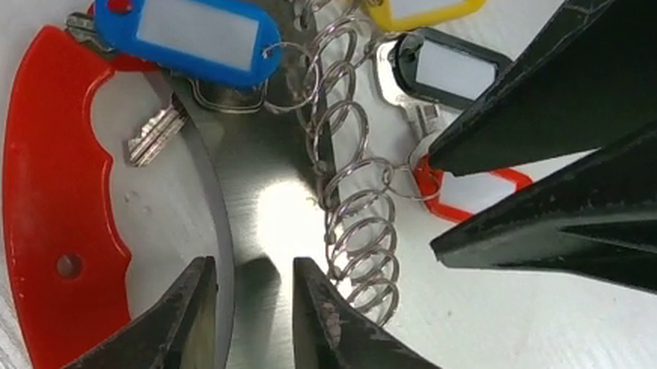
1. my fingertips and the red handle at column 68, row 258: how far apart?
[A] 253 mm
[B] 45 mm
[C] 80 mm
[D] 142 mm
[B]
2. Distance from the jaw tips to the key at column 158, row 130 along the approach axis?
[A] 33 mm
[B] 22 mm
[A]
3. sideways move needed to align with the key at column 158, row 130?
[A] right 24 mm
[B] left 24 mm
[B]
